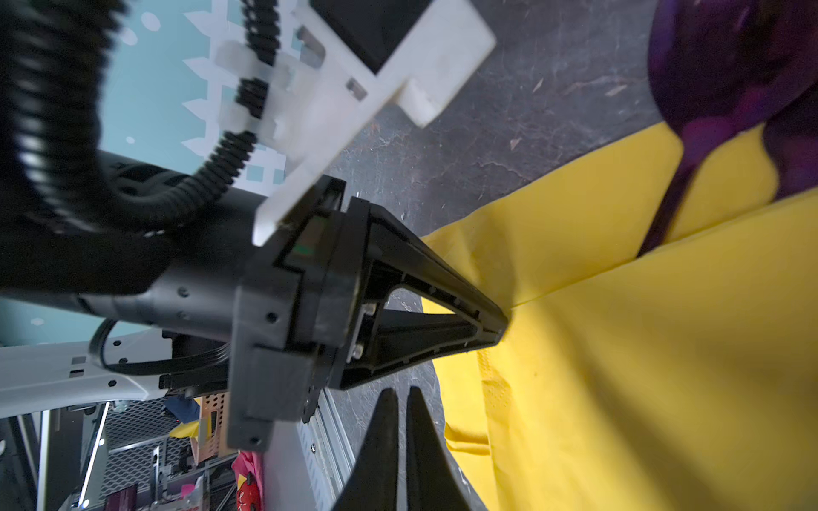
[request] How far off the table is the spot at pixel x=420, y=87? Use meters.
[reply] 0.073 metres
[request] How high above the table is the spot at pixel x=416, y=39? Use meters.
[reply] 0.077 metres
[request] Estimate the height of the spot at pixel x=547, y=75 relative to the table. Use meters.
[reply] 0.000 metres
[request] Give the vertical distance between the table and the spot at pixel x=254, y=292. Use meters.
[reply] 0.112 metres
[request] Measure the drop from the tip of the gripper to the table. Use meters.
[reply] 0.068 metres
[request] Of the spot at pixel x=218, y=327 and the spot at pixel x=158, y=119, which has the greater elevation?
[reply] the spot at pixel x=158, y=119
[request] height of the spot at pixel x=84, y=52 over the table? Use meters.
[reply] 0.141 metres
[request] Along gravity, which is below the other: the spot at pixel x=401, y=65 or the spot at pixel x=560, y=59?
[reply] the spot at pixel x=560, y=59
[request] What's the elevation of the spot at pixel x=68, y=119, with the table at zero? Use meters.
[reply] 0.143 metres
